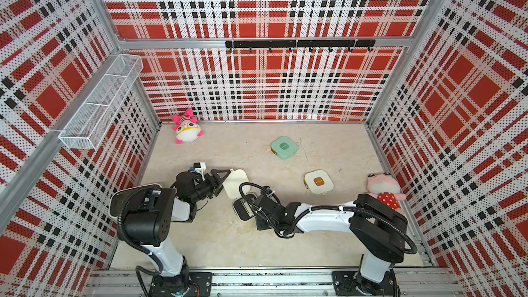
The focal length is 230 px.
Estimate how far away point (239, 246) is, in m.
0.83
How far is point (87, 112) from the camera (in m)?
0.72
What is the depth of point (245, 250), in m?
0.83
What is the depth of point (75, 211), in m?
0.71
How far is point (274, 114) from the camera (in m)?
1.27
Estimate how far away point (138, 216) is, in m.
0.50
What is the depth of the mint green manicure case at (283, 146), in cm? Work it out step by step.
Real size ≈ 12.9 cm
Edges: (274, 137), (292, 155)
Size in pixels = √((292 - 274)² + (155 - 137)²) = 25 px
Depth = focal length × real size / size in pixels = 230 × 12.9 / 25 = 118.7 cm
